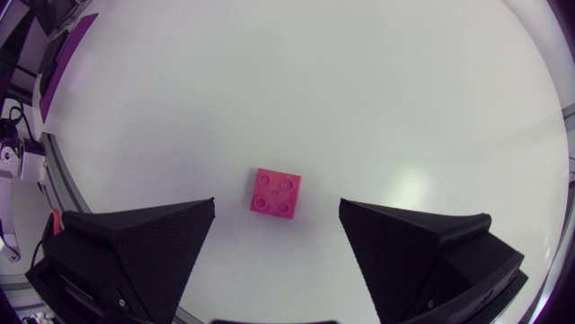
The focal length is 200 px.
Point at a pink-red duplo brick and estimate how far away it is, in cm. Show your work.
Location: (275, 193)
Opposite edges: (254, 189), (297, 198)
Apparent span = sqrt((297 - 254)^2 + (198 - 189)^2) = 44 px
Real span: about 3.0 cm
Distance = focal length * real span / apparent span = 200 * 3.0 / 44 = 13.6 cm
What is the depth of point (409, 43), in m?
0.164
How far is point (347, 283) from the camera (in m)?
0.139
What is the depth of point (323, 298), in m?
0.139
